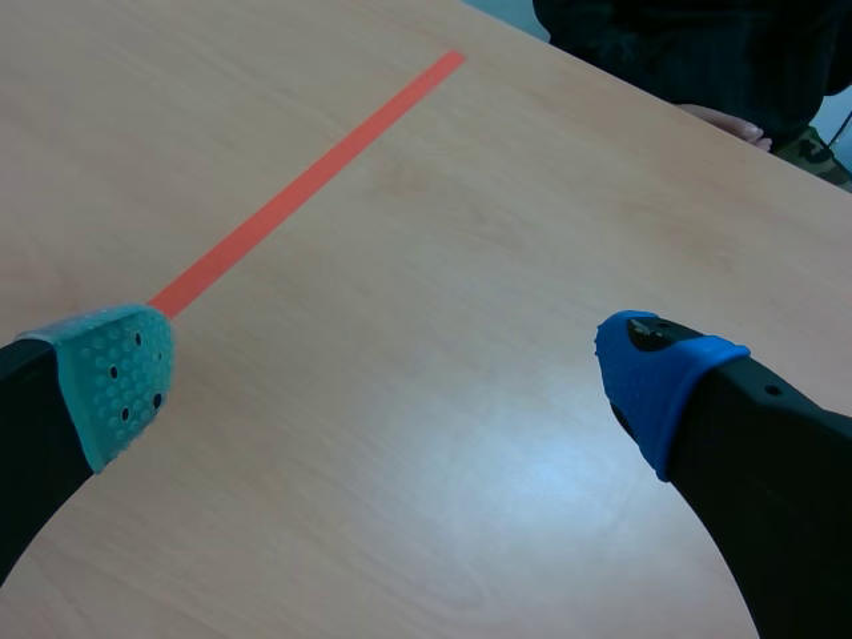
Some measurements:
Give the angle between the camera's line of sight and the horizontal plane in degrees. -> 57
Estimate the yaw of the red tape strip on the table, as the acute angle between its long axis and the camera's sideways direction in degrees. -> 59
